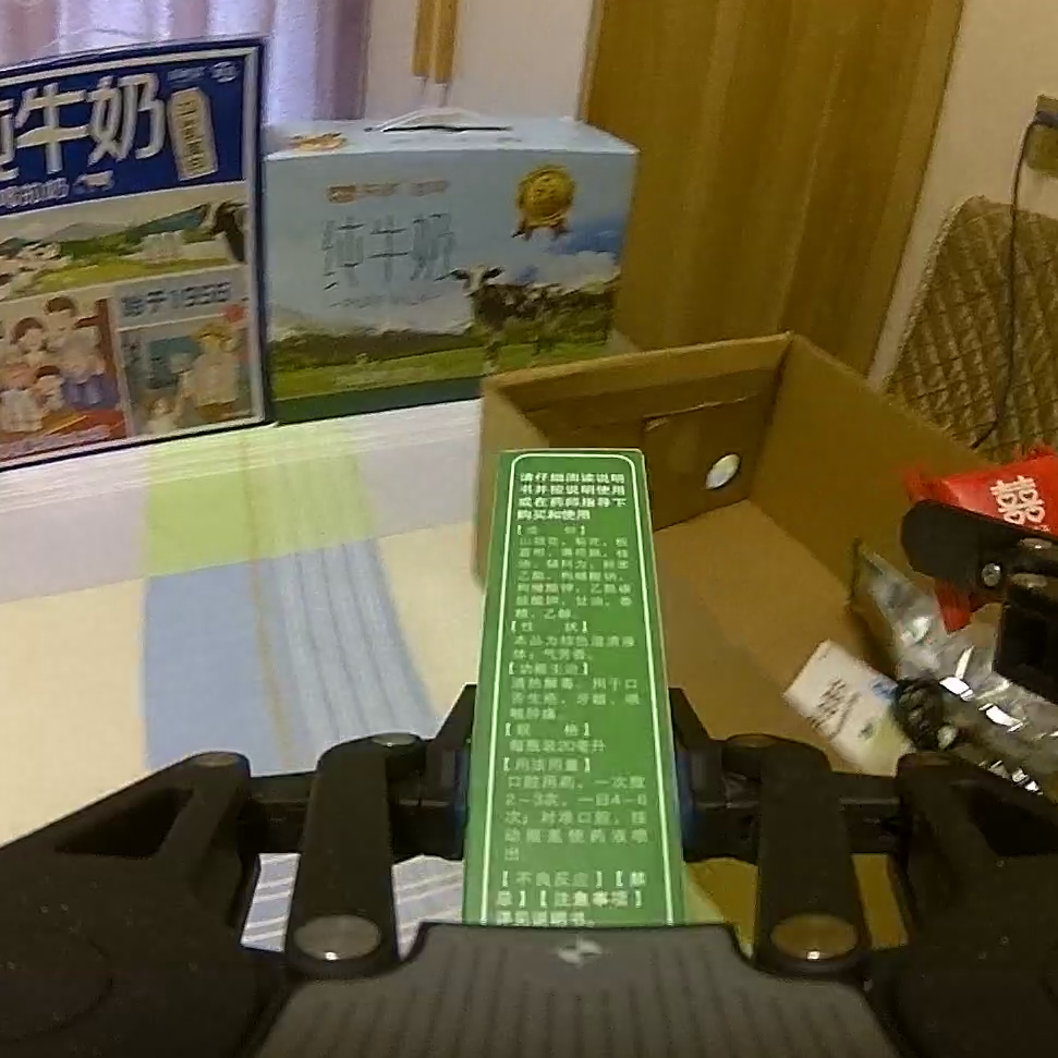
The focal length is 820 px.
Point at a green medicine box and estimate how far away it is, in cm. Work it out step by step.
Position in the image: (576, 672)
Endpoints: (477, 688), (668, 688)
Size in pixels = 668 − 477 = 191 px
Actual size ≈ 2.9 cm
Depth = focal length × actual size ÷ size in pixels = 820 × 2.9 ÷ 191 = 12.5 cm
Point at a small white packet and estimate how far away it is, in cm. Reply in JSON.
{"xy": [836, 700], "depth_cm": 36.1}
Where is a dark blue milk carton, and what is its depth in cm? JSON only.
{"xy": [100, 247], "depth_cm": 43.7}
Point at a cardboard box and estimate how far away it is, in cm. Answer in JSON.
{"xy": [759, 563], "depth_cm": 51.4}
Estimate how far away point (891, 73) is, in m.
0.807
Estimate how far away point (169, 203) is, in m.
0.444
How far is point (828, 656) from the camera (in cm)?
39.6
